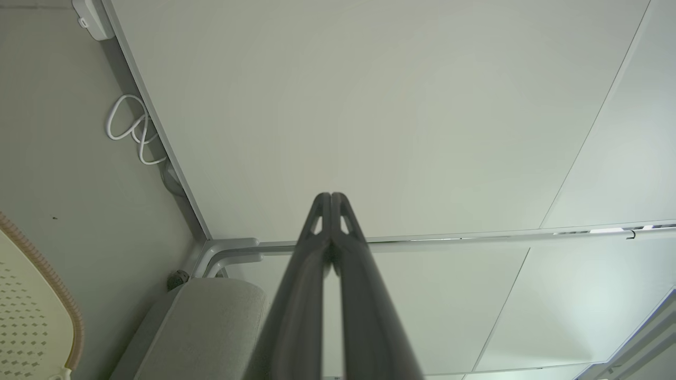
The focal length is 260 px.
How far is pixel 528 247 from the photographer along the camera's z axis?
919 mm

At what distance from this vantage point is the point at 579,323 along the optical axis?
3.978ft

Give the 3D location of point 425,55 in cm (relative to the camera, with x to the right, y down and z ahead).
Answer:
(20.6, -29.9, 60.3)

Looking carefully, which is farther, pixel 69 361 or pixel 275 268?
pixel 275 268

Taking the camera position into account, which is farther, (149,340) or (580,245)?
(580,245)

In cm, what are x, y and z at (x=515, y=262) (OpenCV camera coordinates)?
(67.8, 30.7, 97.2)

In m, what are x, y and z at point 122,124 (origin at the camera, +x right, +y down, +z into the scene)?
(-0.555, -0.147, 0.648)

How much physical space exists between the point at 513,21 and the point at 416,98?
25.9 centimetres

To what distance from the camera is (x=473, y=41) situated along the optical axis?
1.926 feet

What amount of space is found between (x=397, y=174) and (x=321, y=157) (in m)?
0.237

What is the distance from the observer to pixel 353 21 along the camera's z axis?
0.564 m

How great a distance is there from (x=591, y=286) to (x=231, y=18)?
161.4 cm

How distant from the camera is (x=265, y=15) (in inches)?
21.85

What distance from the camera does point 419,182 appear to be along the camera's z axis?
800 millimetres

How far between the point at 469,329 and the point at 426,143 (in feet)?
3.420

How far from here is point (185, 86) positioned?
24.93 inches

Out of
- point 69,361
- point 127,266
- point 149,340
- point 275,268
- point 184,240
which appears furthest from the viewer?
point 275,268

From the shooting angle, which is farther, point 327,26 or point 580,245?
point 580,245

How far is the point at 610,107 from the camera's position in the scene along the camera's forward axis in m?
0.660

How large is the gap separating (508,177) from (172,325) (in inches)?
38.99

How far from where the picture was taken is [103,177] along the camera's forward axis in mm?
586

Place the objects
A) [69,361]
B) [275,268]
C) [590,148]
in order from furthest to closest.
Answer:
[275,268]
[590,148]
[69,361]

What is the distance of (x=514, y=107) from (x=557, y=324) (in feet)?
3.972
